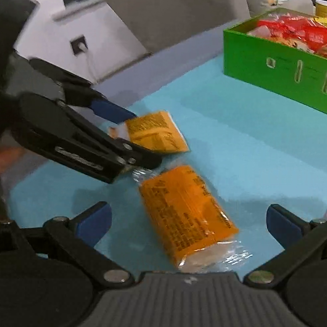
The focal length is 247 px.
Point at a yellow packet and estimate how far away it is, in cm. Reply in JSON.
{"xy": [153, 132], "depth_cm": 23.5}
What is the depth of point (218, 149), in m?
0.241
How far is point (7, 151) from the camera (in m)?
0.152
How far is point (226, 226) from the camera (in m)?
0.143
